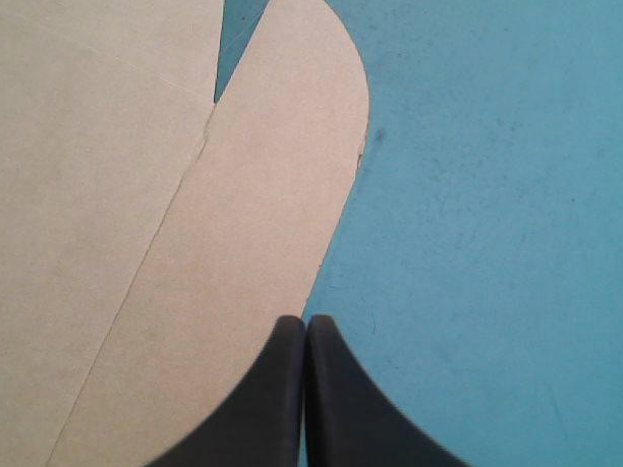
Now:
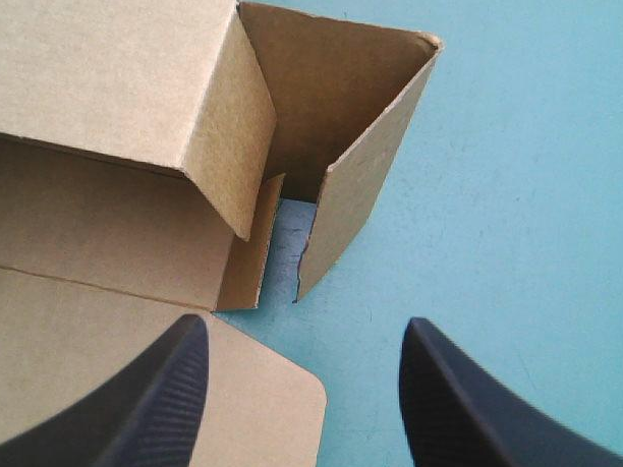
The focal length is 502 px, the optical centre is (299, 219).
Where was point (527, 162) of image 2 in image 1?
[590, 154]
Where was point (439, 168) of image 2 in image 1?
[480, 149]
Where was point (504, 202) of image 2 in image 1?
[556, 202]
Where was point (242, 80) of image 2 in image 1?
out of view
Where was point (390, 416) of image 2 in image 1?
hidden
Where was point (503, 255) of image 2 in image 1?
[547, 268]
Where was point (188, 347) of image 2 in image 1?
on the gripper
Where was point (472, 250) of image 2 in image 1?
[510, 258]
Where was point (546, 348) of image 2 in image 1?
[585, 388]
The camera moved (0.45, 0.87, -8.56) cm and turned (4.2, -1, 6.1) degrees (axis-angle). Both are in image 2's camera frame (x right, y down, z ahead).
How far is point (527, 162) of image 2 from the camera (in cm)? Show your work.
Same point in image 1: (590, 154)
Lens distortion: small
Without the rotation = (590, 154) rotated by (-4.2, 1, -6.1) degrees = (592, 160)
Disparity in x = 592 - 527 = 65 px
Pixels from centre = 592 - 299 = 293 px
Depth = (focal length × move right - pixels from centre × move ahead) / disparity = (502 × 0.45 - 293 × (-8.56)) / 65 = (225.9 - (-2508.08)) / 65 = 2733.98 / 65 = 42.1 cm
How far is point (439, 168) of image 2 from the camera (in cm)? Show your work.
Same point in image 1: (480, 149)
Lens distortion: small
Without the rotation = (480, 149) rotated by (-4.2, 1, -6.1) degrees = (482, 167)
Disparity in x = 482 - 439 = 43 px
Pixels from centre = 482 - 299 = 183 px
Depth = (focal length × move right - pixels from centre × move ahead) / disparity = (502 × 0.45 - 183 × (-8.56)) / 43 = (225.9 - (-1566.48)) / 43 = 1792.38 / 43 = 41.7 cm
